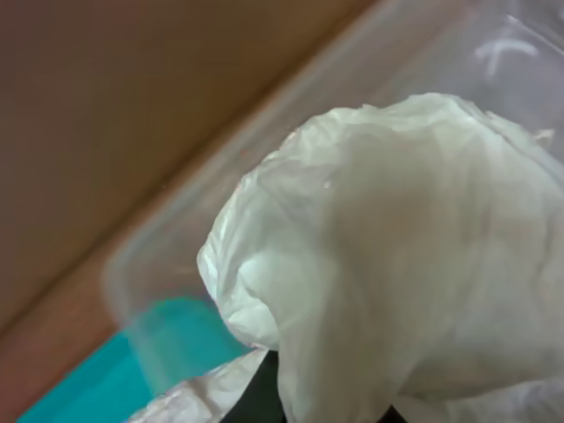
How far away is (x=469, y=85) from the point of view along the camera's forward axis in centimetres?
26.0

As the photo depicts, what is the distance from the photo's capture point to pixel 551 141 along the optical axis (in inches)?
9.35

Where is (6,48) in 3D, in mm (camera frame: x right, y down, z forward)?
(-123, -73, 180)

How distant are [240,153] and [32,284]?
0.194 meters

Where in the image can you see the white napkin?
[434, 259]

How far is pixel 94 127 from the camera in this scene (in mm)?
241

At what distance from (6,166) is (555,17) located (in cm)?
35.6

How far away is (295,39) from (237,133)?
0.088m

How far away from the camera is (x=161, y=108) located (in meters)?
0.262

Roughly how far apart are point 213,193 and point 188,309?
0.309 feet

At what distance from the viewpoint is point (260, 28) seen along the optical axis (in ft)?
0.866

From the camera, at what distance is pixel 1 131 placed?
0.207 metres

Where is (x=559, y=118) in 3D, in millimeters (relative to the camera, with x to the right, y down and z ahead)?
(185, -62, 237)

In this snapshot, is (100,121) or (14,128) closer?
(14,128)

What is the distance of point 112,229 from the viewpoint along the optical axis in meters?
0.327

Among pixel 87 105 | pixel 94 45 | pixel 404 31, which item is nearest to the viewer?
pixel 94 45

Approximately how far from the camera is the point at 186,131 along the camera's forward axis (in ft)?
0.971

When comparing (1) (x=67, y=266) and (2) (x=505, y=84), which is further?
(1) (x=67, y=266)
